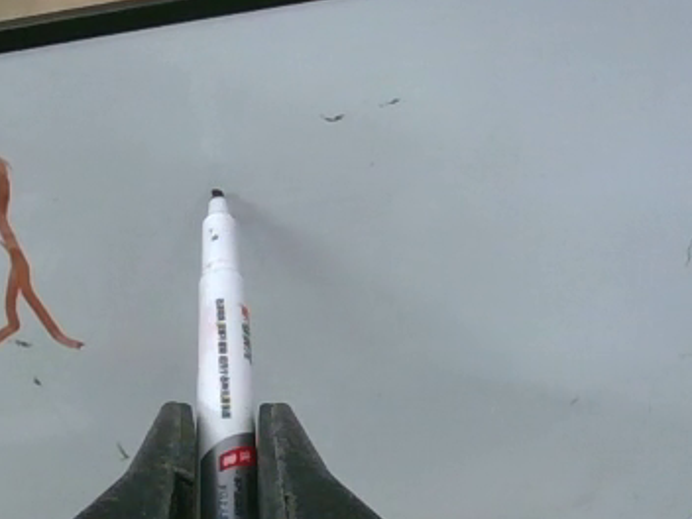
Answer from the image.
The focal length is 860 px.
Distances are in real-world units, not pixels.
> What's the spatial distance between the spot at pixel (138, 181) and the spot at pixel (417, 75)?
68 mm
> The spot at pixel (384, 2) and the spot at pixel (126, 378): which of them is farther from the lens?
The spot at pixel (126, 378)
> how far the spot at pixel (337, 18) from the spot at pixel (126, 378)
110 mm
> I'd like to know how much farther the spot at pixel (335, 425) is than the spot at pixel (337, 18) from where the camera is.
61 mm
